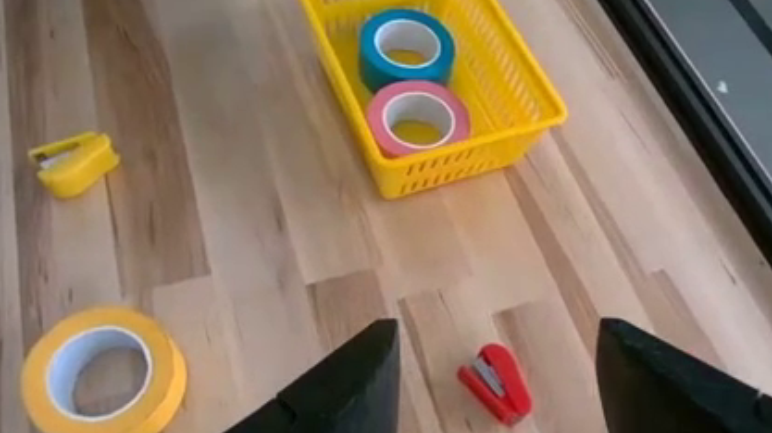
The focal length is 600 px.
After mirroring the image horizontally, which of the two has the larger x coordinate, the small red stapler at x=495, y=380 or the yellow stapler at x=74, y=161?
the yellow stapler

With x increasing toward the image's left edge, which of the yellow stapler at x=74, y=161 or the blue tape roll at x=398, y=28 has the larger x?
the yellow stapler

With image rows numbered from the top starting at zero, is the row number of the small red stapler at x=495, y=380 larger than that of the blue tape roll at x=398, y=28?
yes

